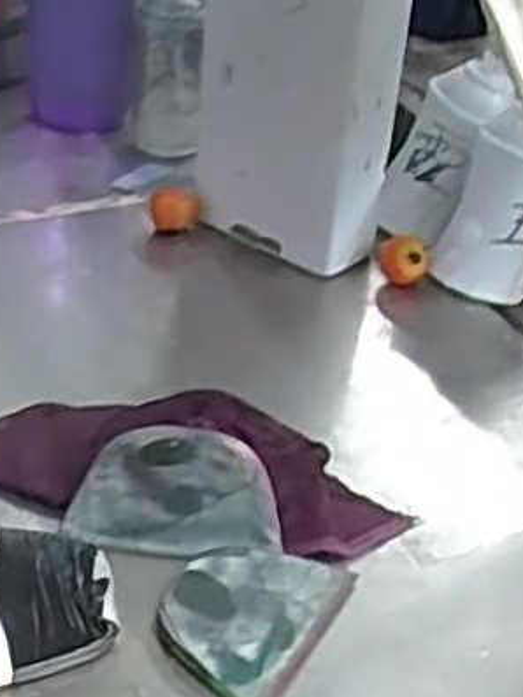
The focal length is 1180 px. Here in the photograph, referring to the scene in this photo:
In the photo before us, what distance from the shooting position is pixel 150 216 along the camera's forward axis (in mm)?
718

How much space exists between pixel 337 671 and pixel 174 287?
1.041 feet

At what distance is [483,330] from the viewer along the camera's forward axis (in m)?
0.659

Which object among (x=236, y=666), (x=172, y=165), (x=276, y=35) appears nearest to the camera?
(x=236, y=666)

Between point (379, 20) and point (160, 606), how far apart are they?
331mm

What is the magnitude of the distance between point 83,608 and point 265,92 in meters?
0.338

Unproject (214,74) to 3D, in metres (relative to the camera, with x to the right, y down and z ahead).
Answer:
(-0.027, -0.156, 0.688)

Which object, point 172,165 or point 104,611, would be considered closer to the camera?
point 104,611

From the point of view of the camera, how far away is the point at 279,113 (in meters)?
0.659

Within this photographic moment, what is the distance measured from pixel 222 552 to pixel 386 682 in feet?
0.272

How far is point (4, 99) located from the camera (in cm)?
88.1

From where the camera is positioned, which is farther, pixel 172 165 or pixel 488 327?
pixel 172 165

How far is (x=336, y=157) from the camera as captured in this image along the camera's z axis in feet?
2.115

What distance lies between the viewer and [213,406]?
0.515 metres

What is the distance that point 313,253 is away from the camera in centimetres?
68.0

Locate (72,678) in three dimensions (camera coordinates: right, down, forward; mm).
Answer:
(-67, 118, 412)

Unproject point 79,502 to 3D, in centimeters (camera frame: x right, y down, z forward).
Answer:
(-7.5, 6.3, 47.7)

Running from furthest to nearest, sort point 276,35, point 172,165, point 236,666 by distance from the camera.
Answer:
1. point 172,165
2. point 276,35
3. point 236,666

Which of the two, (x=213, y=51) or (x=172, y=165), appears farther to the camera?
(x=172, y=165)

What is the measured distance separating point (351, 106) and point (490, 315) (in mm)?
137

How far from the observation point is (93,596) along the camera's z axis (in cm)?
43.7

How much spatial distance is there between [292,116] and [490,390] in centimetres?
18.3

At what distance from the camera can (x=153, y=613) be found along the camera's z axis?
17.32 inches
